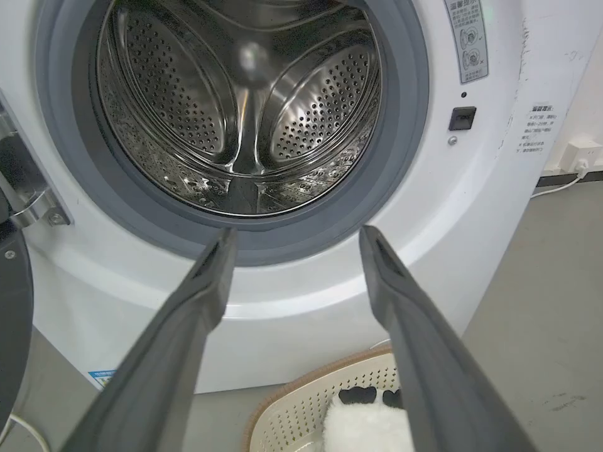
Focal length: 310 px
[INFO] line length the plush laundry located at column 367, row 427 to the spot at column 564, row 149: 105.6 cm
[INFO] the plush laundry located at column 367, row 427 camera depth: 40.5 cm
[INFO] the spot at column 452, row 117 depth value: 28.5 cm
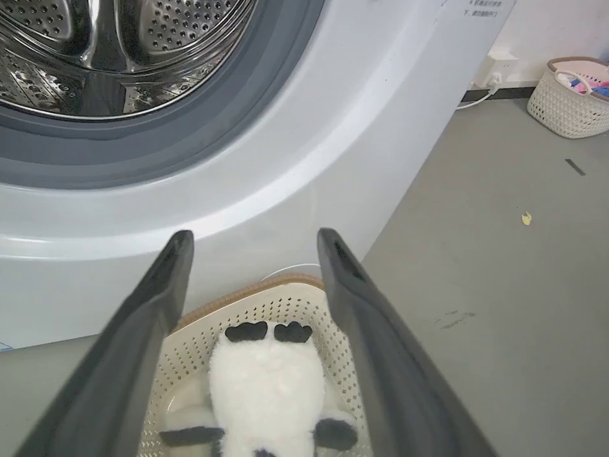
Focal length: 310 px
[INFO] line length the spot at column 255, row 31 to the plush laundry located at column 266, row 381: 35.0 cm
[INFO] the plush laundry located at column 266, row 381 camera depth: 35.6 cm
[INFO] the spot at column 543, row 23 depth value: 92.7 cm
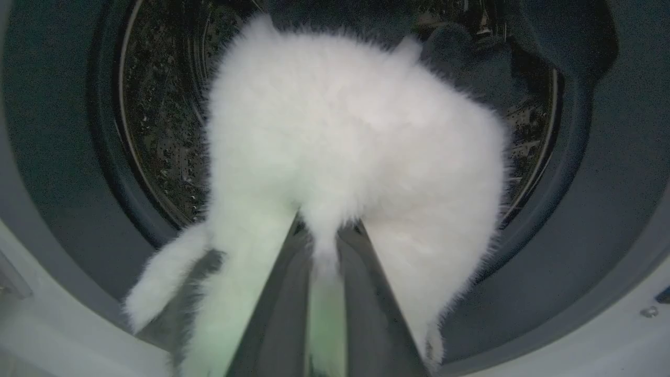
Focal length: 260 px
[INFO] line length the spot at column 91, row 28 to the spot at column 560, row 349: 33.6 cm
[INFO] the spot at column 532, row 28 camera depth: 12.1 cm
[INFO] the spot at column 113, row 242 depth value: 17.2 cm
